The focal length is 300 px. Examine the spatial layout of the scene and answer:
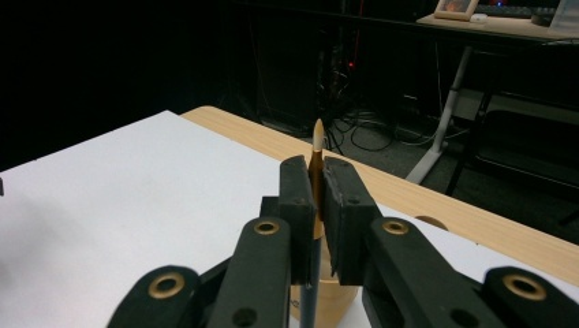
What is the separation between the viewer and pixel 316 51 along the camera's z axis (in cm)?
154.4

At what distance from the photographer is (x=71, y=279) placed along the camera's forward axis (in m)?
0.30

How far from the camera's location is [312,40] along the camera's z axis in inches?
59.90

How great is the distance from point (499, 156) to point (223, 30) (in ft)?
4.02

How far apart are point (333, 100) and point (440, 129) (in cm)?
67.8

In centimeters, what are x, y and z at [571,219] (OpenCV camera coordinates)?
(113.9, 22.6, 119.0)

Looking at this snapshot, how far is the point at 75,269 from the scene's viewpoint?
0.31 meters

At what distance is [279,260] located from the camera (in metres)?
0.06

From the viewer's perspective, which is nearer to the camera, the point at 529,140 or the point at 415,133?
the point at 529,140

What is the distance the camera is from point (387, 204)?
41.9cm

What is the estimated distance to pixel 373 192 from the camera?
44.2 cm

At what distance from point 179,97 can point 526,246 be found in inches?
59.48

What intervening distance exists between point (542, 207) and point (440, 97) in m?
0.72

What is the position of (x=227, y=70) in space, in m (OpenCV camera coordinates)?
(-0.312, -0.472, 1.504)

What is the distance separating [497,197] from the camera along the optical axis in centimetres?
138.1

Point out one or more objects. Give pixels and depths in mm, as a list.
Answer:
- cup (332, 301): 230 mm

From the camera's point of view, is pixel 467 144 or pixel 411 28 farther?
pixel 467 144

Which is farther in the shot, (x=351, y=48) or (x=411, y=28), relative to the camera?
(x=351, y=48)
